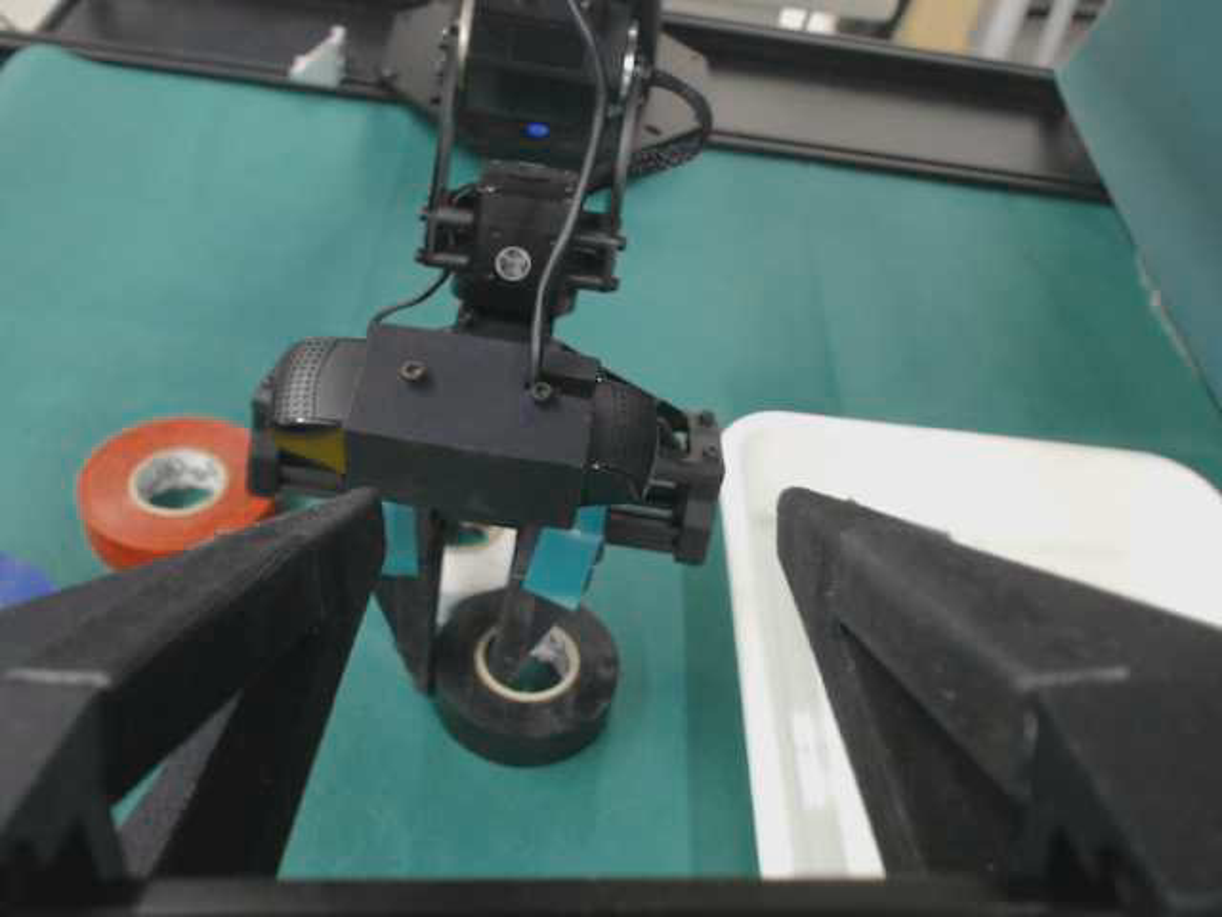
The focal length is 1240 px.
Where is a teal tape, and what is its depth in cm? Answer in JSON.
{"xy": [566, 553], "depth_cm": 34.1}
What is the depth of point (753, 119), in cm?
76.7
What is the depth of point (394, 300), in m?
0.581
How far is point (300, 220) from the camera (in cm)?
61.8
